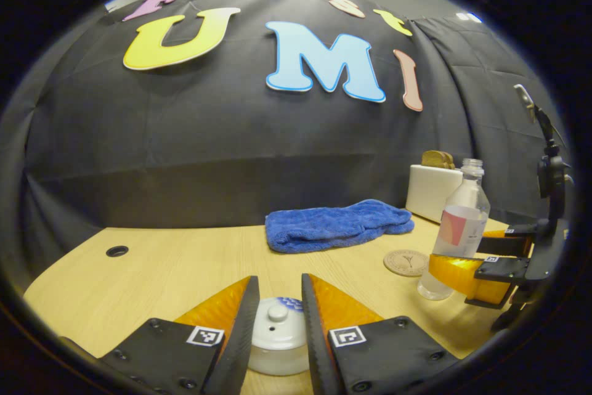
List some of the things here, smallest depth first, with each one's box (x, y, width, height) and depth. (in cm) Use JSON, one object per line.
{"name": "round wooden coaster", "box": [384, 250, 45, 27], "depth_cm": 27.6}
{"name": "blue towel", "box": [265, 199, 149, 54], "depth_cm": 38.4}
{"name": "blue letter M", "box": [266, 22, 120, 80], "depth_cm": 43.6}

